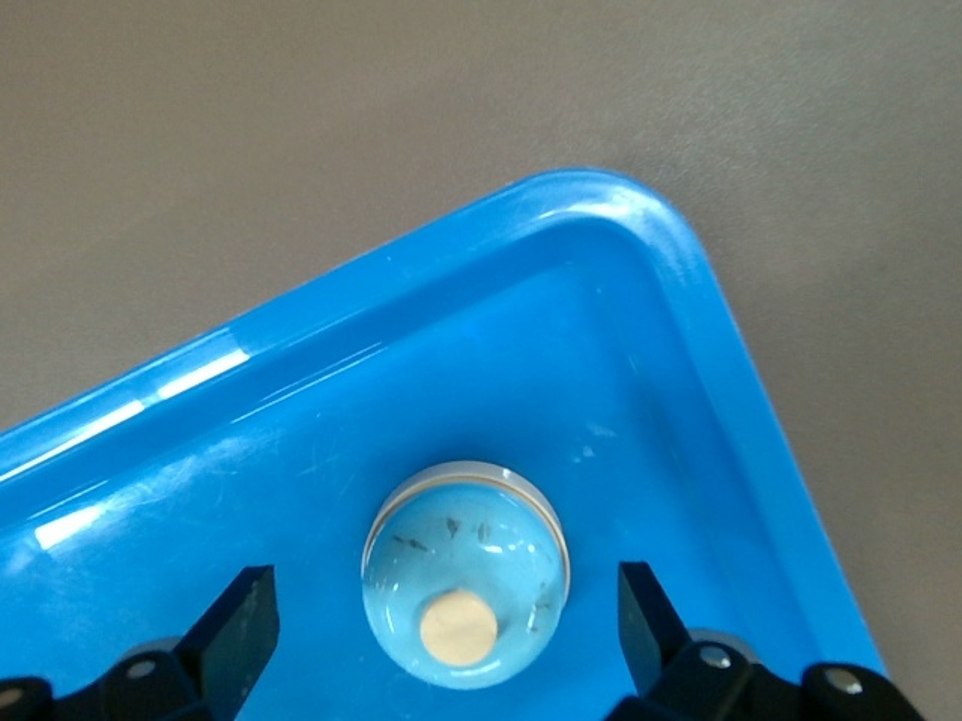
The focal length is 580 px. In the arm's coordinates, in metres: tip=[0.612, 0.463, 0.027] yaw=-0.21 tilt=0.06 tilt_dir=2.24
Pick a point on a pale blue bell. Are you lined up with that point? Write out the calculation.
Pale blue bell: at (468, 571)
Where the gripper would land: (446, 574)
Error right in the image ~ 0.007 m
Error up in the image ~ 0.006 m
Image right, in the arm's axes = (cos(yaw), sin(yaw)) = (cos(-0.21), sin(-0.21)) = (0.978, -0.208)
Image up, in the arm's axes = (-sin(yaw), cos(yaw)) = (0.208, 0.978)
Move = error right * image right + error up * image up = 0.007 * (0.978, -0.208) + 0.006 * (0.208, 0.978) = (0.008, 0.004) m
Goal = tip + move = (0.612, 0.463) + (0.008, 0.004) = (0.620, 0.467) m
Length of the move = sqrt(0.008**2 + 0.004**2) = 0.009 m
Lined up (within 0.02 m)? 0.009 < 0.02, so yes
